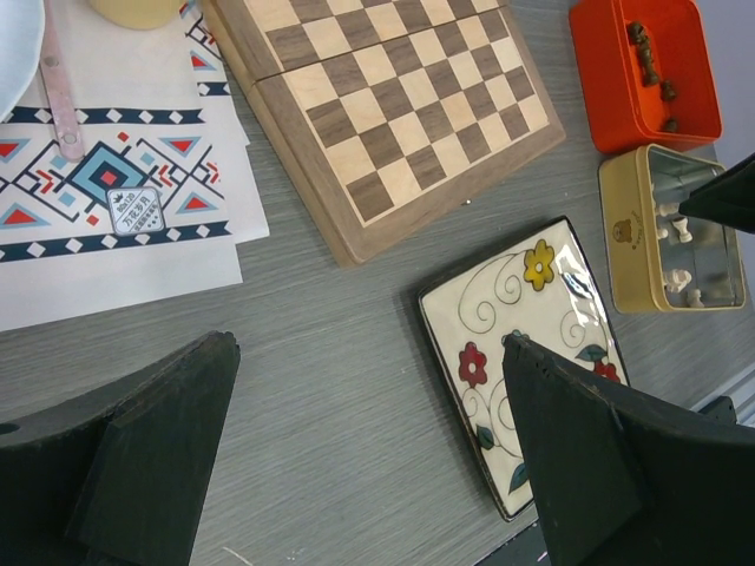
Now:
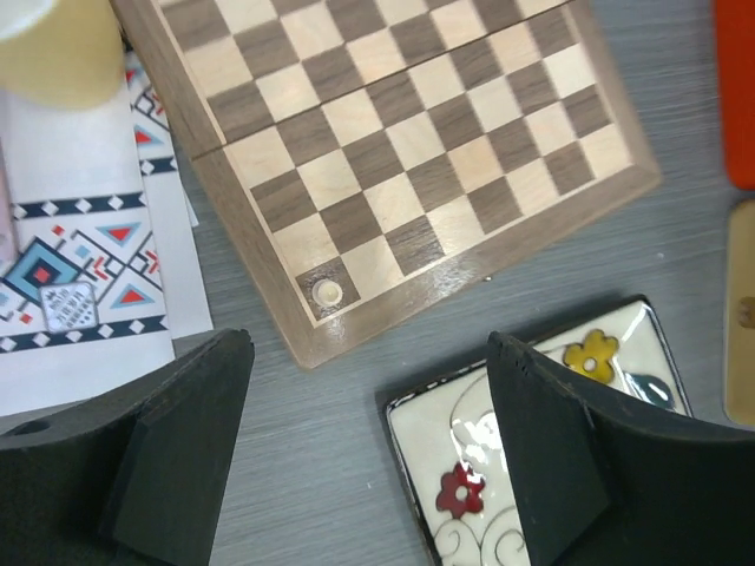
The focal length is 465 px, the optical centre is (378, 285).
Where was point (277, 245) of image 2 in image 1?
[330, 158]
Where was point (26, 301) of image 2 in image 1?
[93, 202]
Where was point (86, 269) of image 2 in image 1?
[152, 175]
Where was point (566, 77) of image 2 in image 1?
[505, 58]
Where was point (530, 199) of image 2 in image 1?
[494, 141]
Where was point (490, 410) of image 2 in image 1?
[483, 301]
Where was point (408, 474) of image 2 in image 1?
[440, 352]
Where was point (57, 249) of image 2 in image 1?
[123, 154]
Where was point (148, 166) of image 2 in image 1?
[204, 88]
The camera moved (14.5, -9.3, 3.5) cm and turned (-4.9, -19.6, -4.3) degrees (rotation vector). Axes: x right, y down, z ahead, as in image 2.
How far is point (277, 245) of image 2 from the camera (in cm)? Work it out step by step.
Match in image 1: (330, 158)
Lens distortion: small
With the camera's turn undone = (330, 158) rotated by (4.9, 19.6, 4.3) degrees = (504, 112)
Disparity in x = 504 - 277 = 227 px
Pixels from centre = 504 - 378 = 126 px
Depth = (focal length * move right - pixels from centre * move ahead) / disparity = (465 * 14.5 - 126 * 3.5) / 227 = (6742.5 - 441) / 227 = 6301.5 / 227 = 27.8 cm
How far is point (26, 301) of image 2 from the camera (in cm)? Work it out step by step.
Match in image 1: (93, 202)
Lens distortion: small
With the camera's turn undone = (93, 202) rotated by (4.9, 19.6, 4.3) degrees = (284, 160)
Disparity in x = 284 - 26 = 258 px
Pixels from centre = 284 - 378 = -94 px
Depth = (focal length * move right - pixels from centre * move ahead) / disparity = (465 * 14.5 - (-94) * 3.5) / 258 = (6742.5 - (-329)) / 258 = 7071.5 / 258 = 27.4 cm
